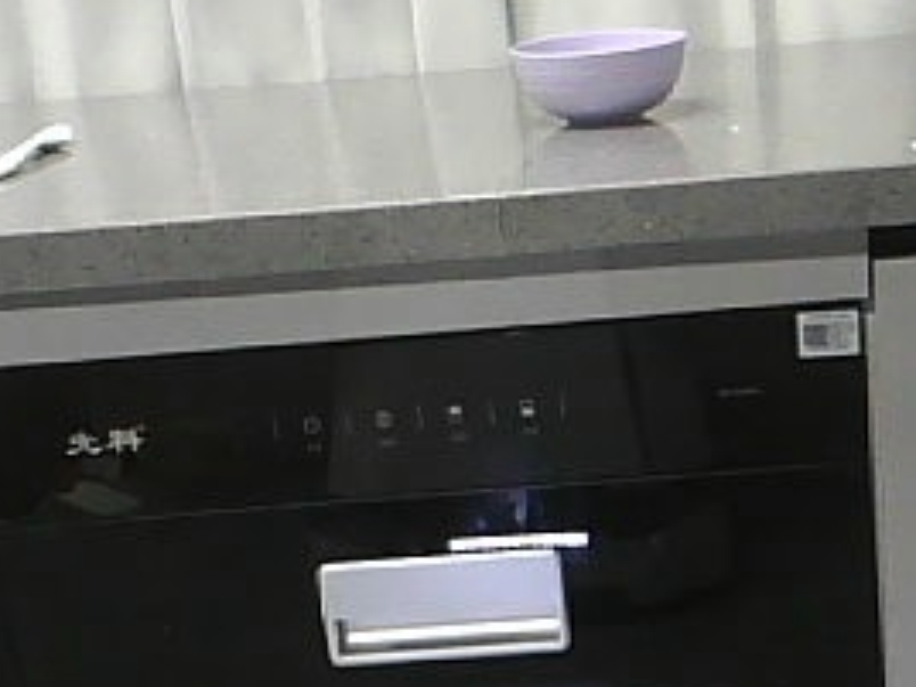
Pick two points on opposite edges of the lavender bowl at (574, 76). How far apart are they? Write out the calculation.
Actual span: about 11.6 cm
Endpoints: (517, 76), (675, 76)
Span in the image = 675 - 517 = 158 px
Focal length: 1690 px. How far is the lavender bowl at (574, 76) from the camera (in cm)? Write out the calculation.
Distance = focal length * actual span / span in the image = 1690 * 11.6 / 158 = 124.1 cm
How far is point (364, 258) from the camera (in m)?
1.057
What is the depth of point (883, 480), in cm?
110.8
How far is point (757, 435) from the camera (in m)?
1.107
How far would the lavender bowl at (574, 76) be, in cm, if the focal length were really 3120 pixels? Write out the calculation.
Distance = focal length * actual span / span in the image = 3120 * 11.6 / 158 = 229.1 cm
